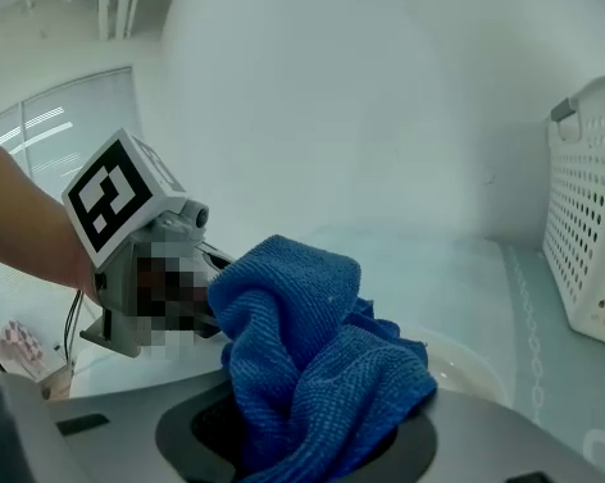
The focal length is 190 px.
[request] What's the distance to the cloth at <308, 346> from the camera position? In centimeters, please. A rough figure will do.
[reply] around 7 cm
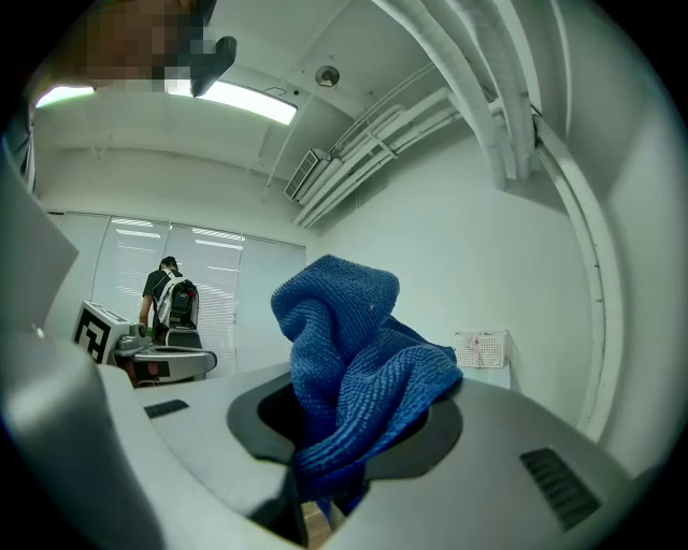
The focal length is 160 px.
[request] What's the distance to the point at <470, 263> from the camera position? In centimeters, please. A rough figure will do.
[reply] around 108 cm
